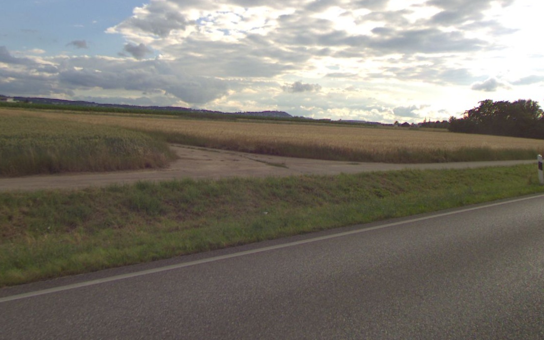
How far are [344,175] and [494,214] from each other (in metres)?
6.20

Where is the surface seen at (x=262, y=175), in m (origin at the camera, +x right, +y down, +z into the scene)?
(-0.31, 0.16, 15.59)

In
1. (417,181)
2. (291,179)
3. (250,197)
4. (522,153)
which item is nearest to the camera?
(250,197)

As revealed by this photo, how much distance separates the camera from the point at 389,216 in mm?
9543

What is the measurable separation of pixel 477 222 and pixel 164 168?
10055 millimetres

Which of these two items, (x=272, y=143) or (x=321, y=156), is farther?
(x=272, y=143)

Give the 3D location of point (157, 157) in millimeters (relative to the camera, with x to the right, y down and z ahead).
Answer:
(-3980, -415, 16746)

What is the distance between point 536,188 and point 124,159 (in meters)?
12.2

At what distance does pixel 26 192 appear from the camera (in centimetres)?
934

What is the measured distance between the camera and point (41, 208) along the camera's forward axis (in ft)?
28.8

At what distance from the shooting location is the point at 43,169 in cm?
1275

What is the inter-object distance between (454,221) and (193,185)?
581 centimetres

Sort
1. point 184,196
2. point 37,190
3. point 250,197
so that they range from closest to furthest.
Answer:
point 37,190, point 184,196, point 250,197

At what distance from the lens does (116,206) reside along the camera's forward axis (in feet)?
32.1

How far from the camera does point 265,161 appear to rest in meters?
20.5

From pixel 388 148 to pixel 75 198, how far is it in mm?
19636

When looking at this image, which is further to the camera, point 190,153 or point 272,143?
point 272,143

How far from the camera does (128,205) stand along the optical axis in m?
9.92

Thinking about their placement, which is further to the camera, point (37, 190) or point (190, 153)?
point (190, 153)

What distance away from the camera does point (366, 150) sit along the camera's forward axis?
25223 mm

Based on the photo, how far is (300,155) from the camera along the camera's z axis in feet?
82.0

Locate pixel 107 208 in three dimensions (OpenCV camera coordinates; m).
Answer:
(-3.24, 0.74, 9.52)

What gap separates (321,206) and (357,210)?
1.25m
